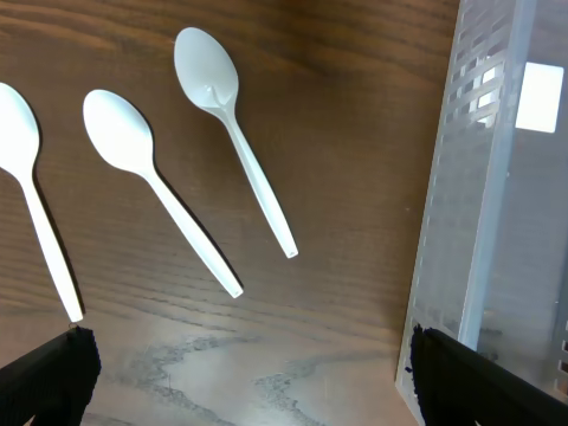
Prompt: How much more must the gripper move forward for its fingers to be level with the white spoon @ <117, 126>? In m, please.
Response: Around 0.184 m.

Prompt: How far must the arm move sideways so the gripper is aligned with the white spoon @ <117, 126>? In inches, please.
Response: 3.5 in left.

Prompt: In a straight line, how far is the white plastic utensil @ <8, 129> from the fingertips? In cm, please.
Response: Around 24.3 cm.

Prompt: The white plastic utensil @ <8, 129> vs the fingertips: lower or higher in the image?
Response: Higher.

